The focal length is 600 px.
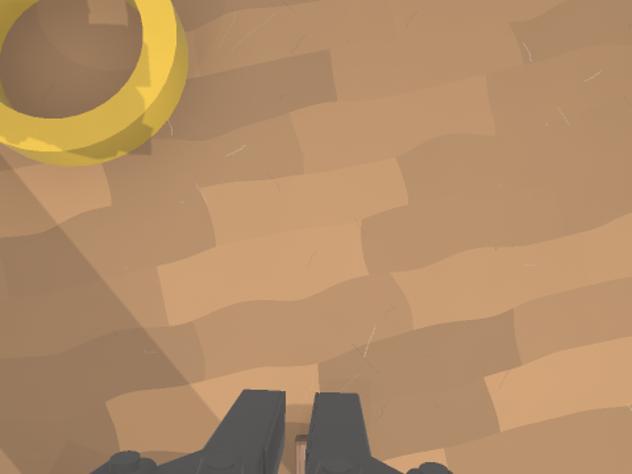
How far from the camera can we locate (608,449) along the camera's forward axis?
268mm

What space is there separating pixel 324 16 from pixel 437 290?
147 mm

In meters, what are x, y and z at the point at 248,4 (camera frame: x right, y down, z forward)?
(-0.034, -0.116, 0.303)

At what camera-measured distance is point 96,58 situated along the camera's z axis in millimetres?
300

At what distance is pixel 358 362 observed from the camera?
0.905 ft

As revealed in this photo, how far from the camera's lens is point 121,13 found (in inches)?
11.94

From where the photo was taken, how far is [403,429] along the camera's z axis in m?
0.271

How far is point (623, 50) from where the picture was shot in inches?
11.71

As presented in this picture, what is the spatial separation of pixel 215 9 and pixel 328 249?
0.133 metres

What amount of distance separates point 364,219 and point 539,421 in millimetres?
123

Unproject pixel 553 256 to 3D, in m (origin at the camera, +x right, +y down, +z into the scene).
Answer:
(0.113, 0.009, 0.282)

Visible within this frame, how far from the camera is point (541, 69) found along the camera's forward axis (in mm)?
296

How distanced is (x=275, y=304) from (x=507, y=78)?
0.523 ft

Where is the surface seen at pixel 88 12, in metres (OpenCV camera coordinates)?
(-0.112, -0.111, 0.304)

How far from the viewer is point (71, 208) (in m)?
0.289

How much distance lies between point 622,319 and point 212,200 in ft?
0.660

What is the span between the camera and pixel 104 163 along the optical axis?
0.292m
